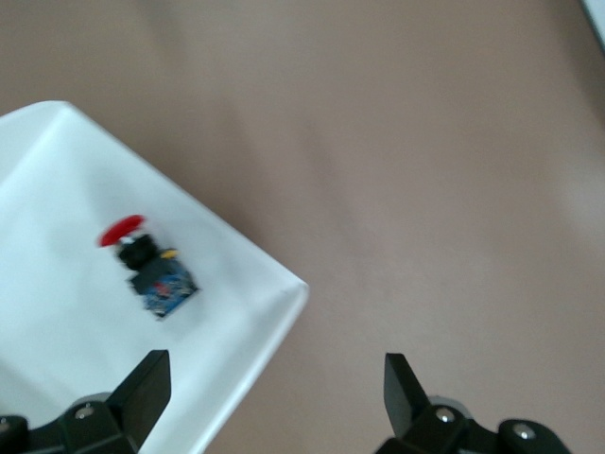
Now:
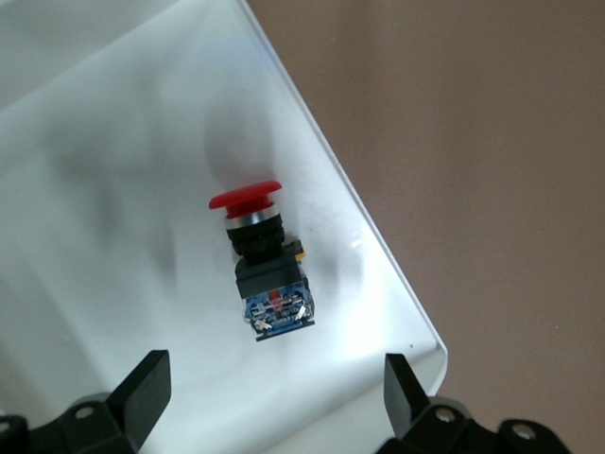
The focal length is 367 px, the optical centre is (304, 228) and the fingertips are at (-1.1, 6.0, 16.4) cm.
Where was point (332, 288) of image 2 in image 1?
[208, 269]
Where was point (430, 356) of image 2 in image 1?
[297, 292]
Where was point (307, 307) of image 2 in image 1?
[185, 286]
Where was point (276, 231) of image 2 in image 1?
[146, 243]
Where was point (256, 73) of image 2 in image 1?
[109, 156]
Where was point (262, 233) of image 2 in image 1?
[135, 247]
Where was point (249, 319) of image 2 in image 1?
[150, 308]
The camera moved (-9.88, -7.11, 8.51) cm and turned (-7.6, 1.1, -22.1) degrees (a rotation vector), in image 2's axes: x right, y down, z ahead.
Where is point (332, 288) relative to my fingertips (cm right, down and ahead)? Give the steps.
Match in image 1: (208, 269)
Lens distortion: small
With the camera's turn undone = (208, 269) rotated by (7.6, -1.1, 22.1) degrees = (201, 181)
Parallax in x = 201 - 332 = -131 px
Pixels from centre = 201 - 304 = -103 px
Depth = (focal length · move right - pixels from centre · move ahead) / parallax = (367 · (-9.88) - (-103) · 8.51) / (-131) = (-3625.96 - (-876.53)) / (-131) = -2749.43 / (-131) = 21.0 cm
Right of the camera = (x - centre x) · depth / focal length = (332 - 304) · 21.0 / 367 = 1.6 cm
Down from the camera = (y - centre y) · depth / focal length = (288 - 228) · 21.0 / 367 = 3.4 cm
From the fingertips = (right, down, depth) - fingertips = (1.6, 3.4, 21.0) - (-1.1, 6.0, 16.4) = (2.7, -2.6, 4.6) cm
Would the fingertips close on that exact spot? no
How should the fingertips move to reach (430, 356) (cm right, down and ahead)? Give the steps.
Match in image 1: (297, 292)
Lens distortion: small
With the camera's turn undone = (297, 292) rotated by (7.6, -1.1, 22.1) degrees = (276, 235)
Parallax in x = 276 - 430 = -154 px
Pixels from centre = 276 - 304 = -28 px
Depth = (focal length · move right - pixels from centre · move ahead) / parallax = (367 · (-9.88) - (-28) · 8.51) / (-154) = (-3625.96 - (-238.28)) / (-154) = -3387.68 / (-154) = 22.0 cm
Right of the camera = (x - centre x) · depth / focal length = (430 - 304) · 22.0 / 367 = 7.6 cm
Down from the camera = (y - centre y) · depth / focal length = (356 - 228) · 22.0 / 367 = 7.7 cm
From the fingertips = (right, down, depth) - fingertips = (7.6, 7.7, 22.0) - (-1.1, 6.0, 16.4) = (8.7, 1.7, 5.6) cm
Would the fingertips close on that exact spot? no
